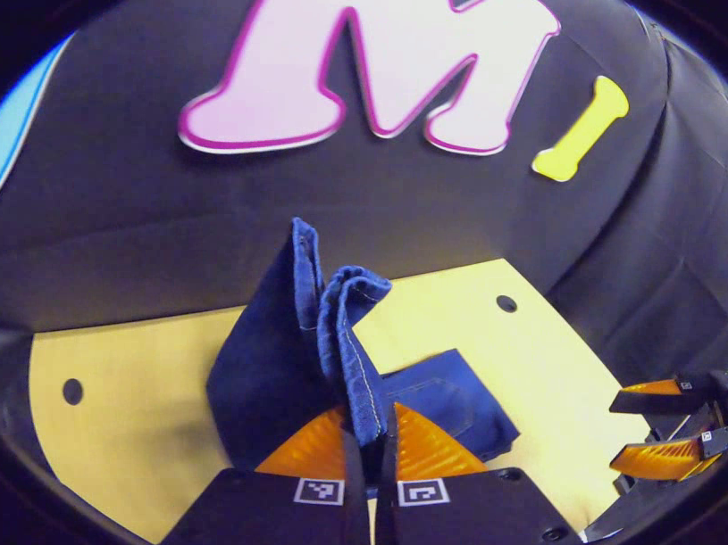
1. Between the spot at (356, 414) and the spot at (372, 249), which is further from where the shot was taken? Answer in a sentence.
Of the spot at (372, 249) and the spot at (356, 414), the more remote from the camera is the spot at (372, 249).
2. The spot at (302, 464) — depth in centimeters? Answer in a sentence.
The camera sees the spot at (302, 464) at a depth of 7.3 cm.
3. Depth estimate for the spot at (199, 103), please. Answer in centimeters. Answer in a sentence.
The depth of the spot at (199, 103) is 15.1 cm.
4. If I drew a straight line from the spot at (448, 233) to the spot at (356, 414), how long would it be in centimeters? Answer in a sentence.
The estimated distance from the spot at (356, 414) to the spot at (448, 233) is 41.4 cm.
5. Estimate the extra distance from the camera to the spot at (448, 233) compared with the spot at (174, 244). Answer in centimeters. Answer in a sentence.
The spot at (448, 233) sits deeper in the scene than the spot at (174, 244), by 21.0 cm.
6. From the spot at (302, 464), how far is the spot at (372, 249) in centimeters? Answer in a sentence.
The distance from the spot at (302, 464) to the spot at (372, 249) is 36.3 cm.
